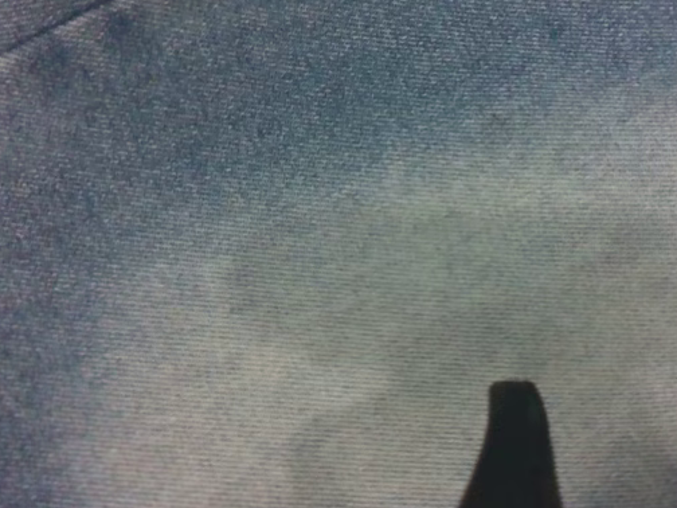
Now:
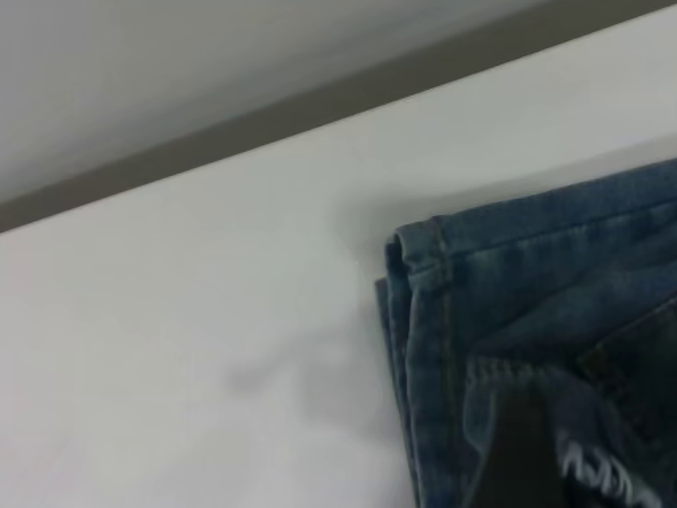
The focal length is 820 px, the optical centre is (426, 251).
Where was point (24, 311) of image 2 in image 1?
out of view
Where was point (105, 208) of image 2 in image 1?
out of view
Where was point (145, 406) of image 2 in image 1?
out of view
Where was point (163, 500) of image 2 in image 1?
out of view
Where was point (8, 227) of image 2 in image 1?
out of view
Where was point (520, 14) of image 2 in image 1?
out of view
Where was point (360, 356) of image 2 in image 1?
out of view
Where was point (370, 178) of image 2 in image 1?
out of view
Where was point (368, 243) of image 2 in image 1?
out of view
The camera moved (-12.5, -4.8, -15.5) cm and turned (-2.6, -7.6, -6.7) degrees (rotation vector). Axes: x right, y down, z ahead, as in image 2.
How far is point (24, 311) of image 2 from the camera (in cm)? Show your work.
Match in image 1: out of view, so can't triangulate
Depth ≈ 32.9 cm
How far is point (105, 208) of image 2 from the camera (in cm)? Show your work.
Match in image 1: out of view, so can't triangulate
Depth ≈ 33.2 cm
